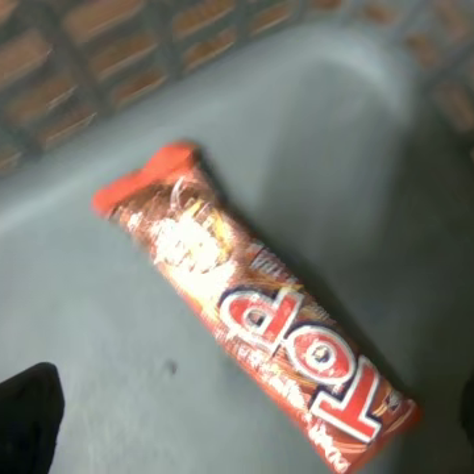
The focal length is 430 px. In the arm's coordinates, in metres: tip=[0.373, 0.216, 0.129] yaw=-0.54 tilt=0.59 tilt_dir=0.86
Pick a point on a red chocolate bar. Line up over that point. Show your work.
Red chocolate bar: at (257, 328)
Going straight down, the gripper lands at: (231, 339)
Error right in the picture ≈ 0.011 m
Error up in the picture ≈ 0.004 m
Picture right, in the arm's axes = (cos(yaw), sin(yaw)) = (cos(-0.54), sin(-0.54)) = (0.858, -0.514)
Picture up, in the arm's axes = (-sin(yaw), cos(yaw)) = (0.514, 0.858)
Move = error right * picture right + error up * picture up = 0.011 * (0.858, -0.514) + 0.004 * (0.514, 0.858) = (0.011, -0.002) m
Goal = tip + move = (0.373, 0.216) + (0.011, -0.002) = (0.384, 0.214) m
Length of the move = sqrt(0.011^2 + (-0.002)^2) = 0.011 m
Lined up to begin with (within 0.02 m)? 0.011 < 0.02, so yes
